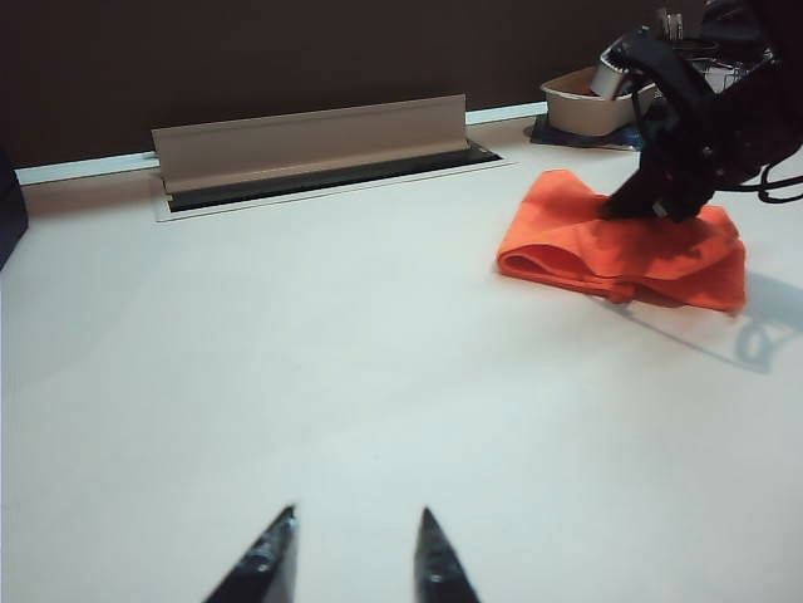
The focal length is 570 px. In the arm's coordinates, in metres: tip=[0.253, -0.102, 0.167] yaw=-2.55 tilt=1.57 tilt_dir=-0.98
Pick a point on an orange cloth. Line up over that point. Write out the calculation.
Orange cloth: at (654, 260)
Where the gripper would land: below the picture
Offset right in the picture ~ 0.172 m
Offset up in the picture ~ 0.310 m
Picture right, in the arm's axes = (cos(yaw), sin(yaw)) = (cos(-2.55), sin(-2.55)) = (-0.830, -0.558)
Picture up, in the arm's axes = (-sin(yaw), cos(yaw)) = (0.558, -0.830)
Move = offset right * picture right + offset up * picture up = 0.172 * (-0.830, -0.558) + 0.310 * (0.558, -0.830) = (0.030, -0.353) m
New position = tip + move = (0.253, -0.102) + (0.030, -0.353) = (0.283, -0.455) m
Distance to move = sqrt(0.030**2 + (-0.353)**2) = 0.354 m
Lined up before the move (within 0.02 m)? 0.354 >= 0.02, so no
